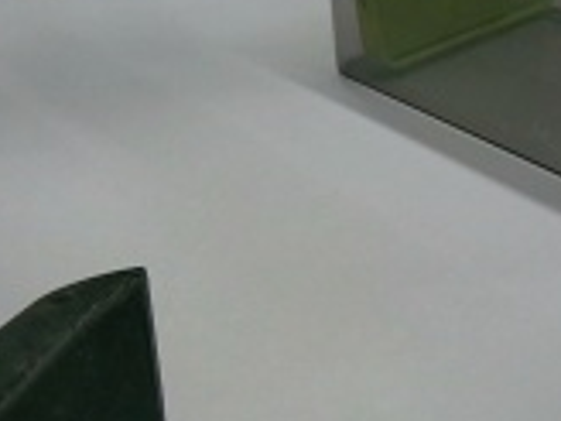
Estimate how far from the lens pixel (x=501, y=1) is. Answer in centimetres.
about 26.4 centimetres
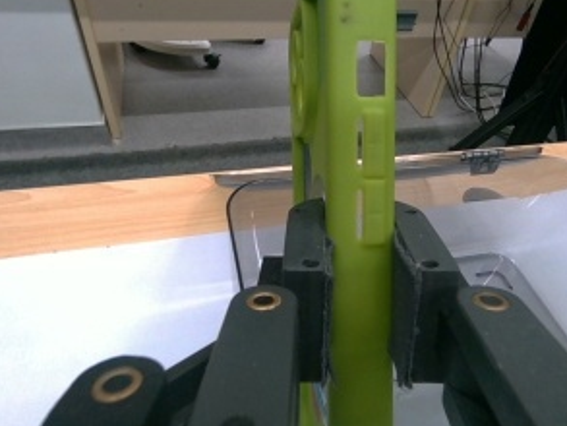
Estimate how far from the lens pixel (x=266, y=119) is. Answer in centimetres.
about 161.3 centimetres
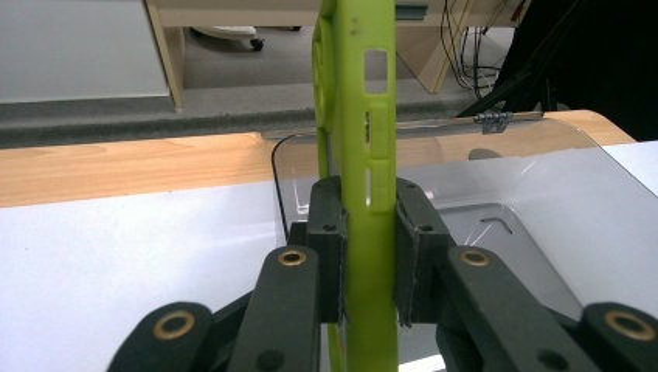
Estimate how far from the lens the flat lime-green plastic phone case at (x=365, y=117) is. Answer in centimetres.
about 8.6 centimetres
